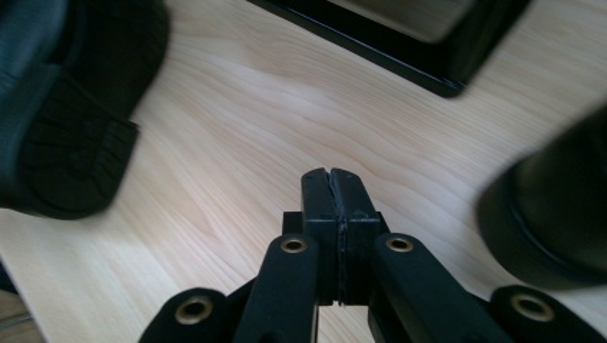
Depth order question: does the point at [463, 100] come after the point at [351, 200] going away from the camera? Yes
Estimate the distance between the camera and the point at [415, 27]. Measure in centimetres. 25.7
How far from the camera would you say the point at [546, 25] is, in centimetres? 24.7
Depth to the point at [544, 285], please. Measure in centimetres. 17.1
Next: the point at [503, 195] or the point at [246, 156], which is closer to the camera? point at [503, 195]
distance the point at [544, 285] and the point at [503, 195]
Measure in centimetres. 5.4
